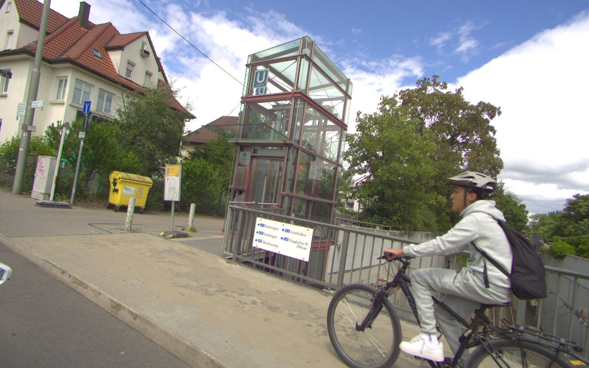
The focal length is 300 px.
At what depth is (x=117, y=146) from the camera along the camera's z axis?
14.3 metres

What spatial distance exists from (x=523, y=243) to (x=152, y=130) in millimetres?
14435

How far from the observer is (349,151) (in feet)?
66.6

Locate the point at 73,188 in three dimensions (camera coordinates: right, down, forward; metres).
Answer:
(-8.22, -0.13, 11.18)

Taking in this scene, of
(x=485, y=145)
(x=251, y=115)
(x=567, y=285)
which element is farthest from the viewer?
(x=485, y=145)

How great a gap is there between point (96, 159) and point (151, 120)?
319 cm

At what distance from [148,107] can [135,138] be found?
169cm

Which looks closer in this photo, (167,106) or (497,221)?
(497,221)

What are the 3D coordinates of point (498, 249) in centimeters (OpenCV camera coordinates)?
(127, 34, 189)

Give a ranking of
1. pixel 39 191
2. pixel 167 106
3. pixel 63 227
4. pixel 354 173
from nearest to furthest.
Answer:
pixel 63 227 < pixel 39 191 < pixel 167 106 < pixel 354 173

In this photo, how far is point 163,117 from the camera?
14.1 m

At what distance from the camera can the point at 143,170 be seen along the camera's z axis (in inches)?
554

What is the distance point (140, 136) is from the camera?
47.3 ft

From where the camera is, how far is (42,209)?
8.98 metres

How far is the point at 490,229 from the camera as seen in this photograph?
1912mm

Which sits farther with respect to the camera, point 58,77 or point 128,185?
point 58,77

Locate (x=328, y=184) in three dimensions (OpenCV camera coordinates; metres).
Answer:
(2.92, -0.66, 26.94)

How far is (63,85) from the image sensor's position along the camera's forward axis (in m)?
19.1

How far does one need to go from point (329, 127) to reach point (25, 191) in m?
10.9

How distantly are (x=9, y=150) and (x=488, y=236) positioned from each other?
23.6m

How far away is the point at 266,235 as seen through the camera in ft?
16.9

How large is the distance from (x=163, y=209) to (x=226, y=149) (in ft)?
48.3

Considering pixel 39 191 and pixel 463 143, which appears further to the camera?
pixel 463 143
